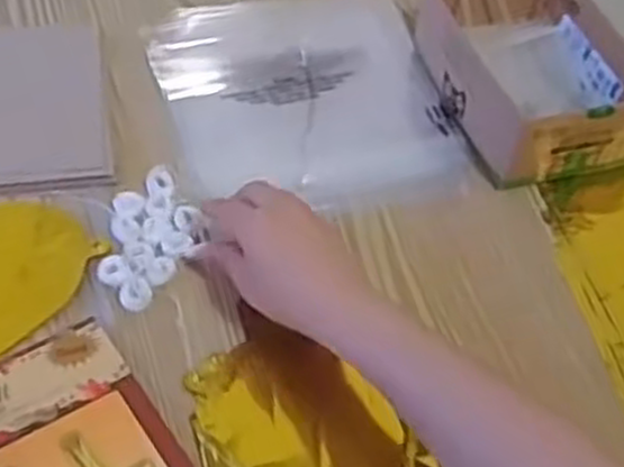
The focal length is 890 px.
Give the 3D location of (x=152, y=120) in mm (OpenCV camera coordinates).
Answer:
(-125, -89, 697)

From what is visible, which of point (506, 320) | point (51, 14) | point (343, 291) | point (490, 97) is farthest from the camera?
point (51, 14)

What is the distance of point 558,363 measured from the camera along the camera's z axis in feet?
1.92

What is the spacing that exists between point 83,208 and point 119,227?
3.2 centimetres

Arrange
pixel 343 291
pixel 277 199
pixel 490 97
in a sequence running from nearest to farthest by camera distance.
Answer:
pixel 343 291 < pixel 277 199 < pixel 490 97

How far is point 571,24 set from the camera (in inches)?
29.80

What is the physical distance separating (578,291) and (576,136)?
11.4 cm

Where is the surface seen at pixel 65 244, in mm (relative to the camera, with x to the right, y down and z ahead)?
(-177, 8, 638)

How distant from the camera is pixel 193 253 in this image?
598mm

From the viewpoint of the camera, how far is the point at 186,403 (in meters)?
0.53

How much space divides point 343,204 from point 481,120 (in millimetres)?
134

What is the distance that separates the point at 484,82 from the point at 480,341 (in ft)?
0.70

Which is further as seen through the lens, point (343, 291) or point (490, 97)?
point (490, 97)

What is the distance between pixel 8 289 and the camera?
63.3cm

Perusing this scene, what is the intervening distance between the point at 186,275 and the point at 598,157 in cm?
33.2

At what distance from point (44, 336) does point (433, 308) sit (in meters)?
0.25

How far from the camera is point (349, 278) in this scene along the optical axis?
1.554ft

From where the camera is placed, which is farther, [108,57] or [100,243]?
[108,57]

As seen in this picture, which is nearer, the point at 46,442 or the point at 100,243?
the point at 46,442

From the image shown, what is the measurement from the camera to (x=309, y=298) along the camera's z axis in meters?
0.49

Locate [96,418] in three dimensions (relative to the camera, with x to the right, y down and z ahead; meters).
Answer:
(-0.124, 0.107, 0.508)

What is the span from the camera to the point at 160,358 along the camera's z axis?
1.802ft

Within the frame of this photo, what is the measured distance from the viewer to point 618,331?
59.9 cm
